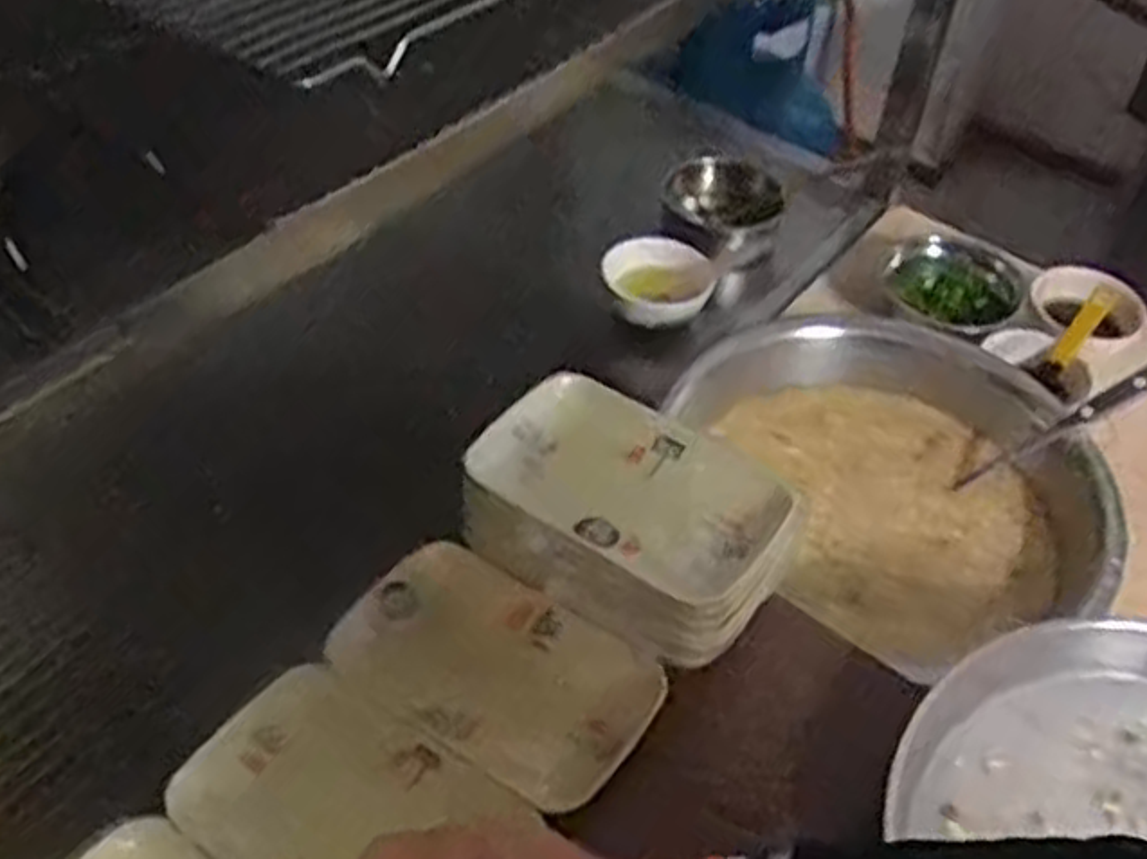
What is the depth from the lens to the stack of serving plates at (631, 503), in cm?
74.0
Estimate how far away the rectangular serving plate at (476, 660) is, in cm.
69.8
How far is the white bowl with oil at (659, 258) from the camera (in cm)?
114.8
